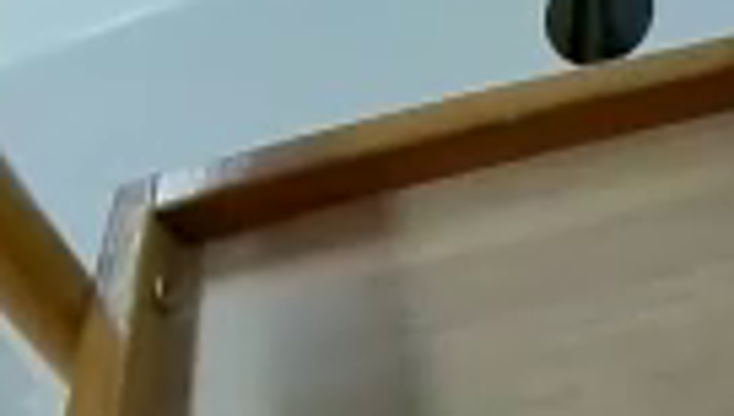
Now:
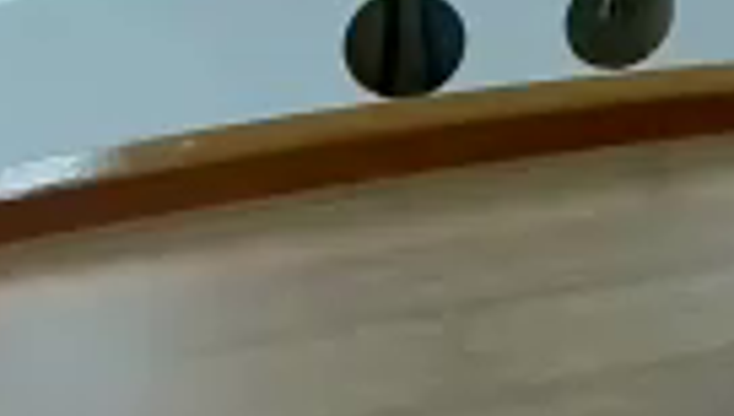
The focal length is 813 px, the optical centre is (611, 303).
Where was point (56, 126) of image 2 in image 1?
[270, 116]
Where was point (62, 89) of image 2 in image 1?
[276, 78]
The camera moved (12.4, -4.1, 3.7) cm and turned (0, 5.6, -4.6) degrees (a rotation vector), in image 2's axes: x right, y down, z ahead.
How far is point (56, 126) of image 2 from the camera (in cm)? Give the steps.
Match in image 1: (270, 116)
Lens distortion: too large to triangulate
Estimated depth ≈ 61.9 cm
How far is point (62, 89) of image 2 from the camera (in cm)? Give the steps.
Match in image 1: (276, 78)
Lens distortion: too large to triangulate
Estimated depth ≈ 60.2 cm
